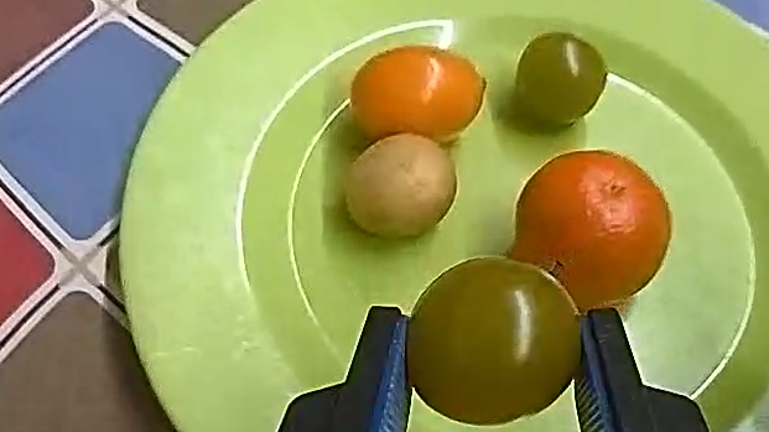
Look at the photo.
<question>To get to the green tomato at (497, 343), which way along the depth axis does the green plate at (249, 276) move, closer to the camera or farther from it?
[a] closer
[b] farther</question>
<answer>[a] closer</answer>
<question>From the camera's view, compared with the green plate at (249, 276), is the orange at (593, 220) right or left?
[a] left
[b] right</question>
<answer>[b] right</answer>
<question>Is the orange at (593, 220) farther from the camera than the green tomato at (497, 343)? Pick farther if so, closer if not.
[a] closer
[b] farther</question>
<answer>[b] farther</answer>
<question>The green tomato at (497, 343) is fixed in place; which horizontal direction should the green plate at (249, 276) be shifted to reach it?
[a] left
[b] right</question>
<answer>[b] right</answer>
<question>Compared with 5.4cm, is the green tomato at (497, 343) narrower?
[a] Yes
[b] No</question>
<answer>[a] Yes</answer>
